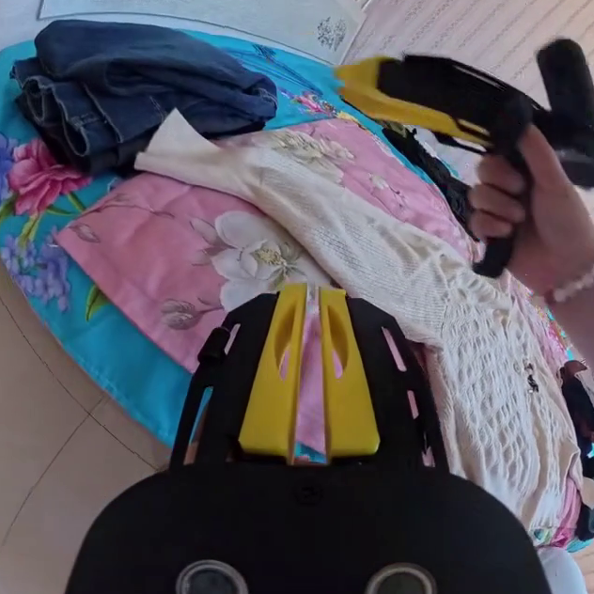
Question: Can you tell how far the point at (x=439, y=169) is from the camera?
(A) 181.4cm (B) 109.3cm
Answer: (B) 109.3cm

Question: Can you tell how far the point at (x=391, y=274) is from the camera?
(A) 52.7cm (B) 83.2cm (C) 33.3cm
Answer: (C) 33.3cm

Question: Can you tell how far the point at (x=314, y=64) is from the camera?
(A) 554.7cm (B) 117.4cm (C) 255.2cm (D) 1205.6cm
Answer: (B) 117.4cm

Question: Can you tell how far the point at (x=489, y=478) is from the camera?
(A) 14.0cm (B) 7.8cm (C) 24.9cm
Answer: (C) 24.9cm

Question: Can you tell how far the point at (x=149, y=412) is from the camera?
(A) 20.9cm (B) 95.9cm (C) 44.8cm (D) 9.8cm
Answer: (A) 20.9cm

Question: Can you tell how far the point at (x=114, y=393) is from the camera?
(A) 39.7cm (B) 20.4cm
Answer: (B) 20.4cm

